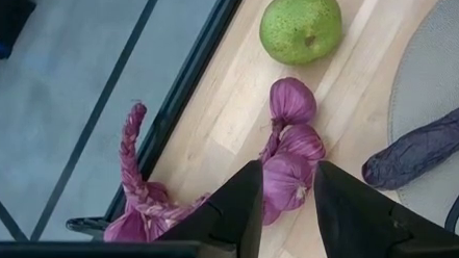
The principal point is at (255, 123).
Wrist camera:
How would the fingertips need to move, in centimetres along the camera axes x right, y down, z forward, to reach the dark purple long vegetable? Give x, y, z.
=> 12.5, 0.2, 16.1
